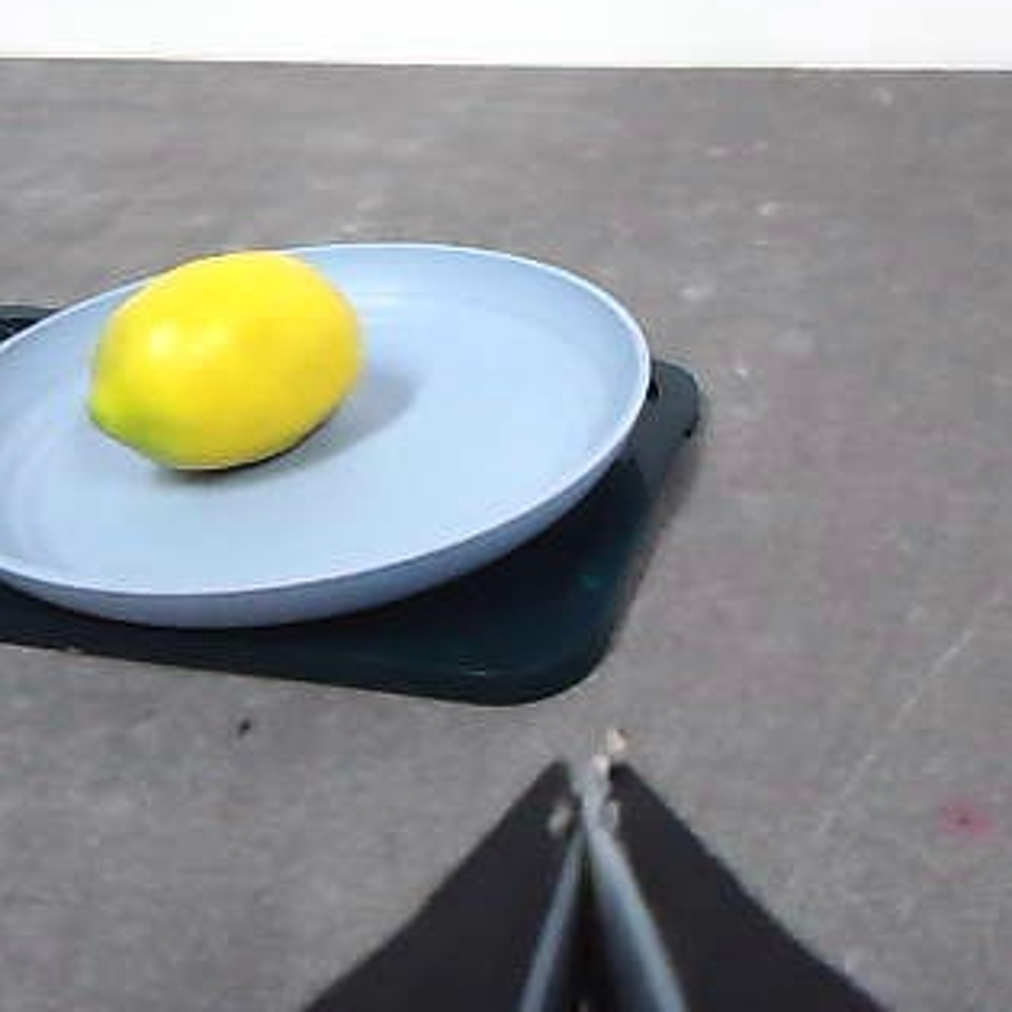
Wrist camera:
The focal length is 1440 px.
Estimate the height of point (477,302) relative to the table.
0.023 metres

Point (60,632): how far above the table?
0.000 metres

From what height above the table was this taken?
0.217 metres

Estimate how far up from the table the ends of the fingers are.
0.122 metres

